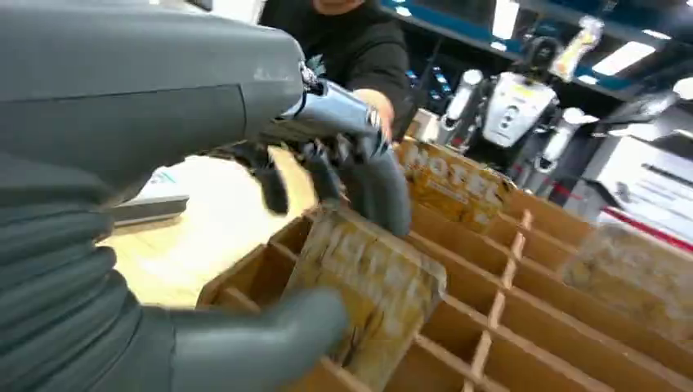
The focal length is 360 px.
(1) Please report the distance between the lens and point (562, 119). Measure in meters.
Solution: 1.833 m
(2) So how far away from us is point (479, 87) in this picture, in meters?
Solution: 2.009 m
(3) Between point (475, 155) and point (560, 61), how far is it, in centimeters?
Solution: 62.4 cm
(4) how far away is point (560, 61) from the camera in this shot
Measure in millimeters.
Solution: 1740 mm
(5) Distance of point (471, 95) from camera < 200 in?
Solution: yes
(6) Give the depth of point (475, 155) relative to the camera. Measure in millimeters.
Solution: 2082 mm
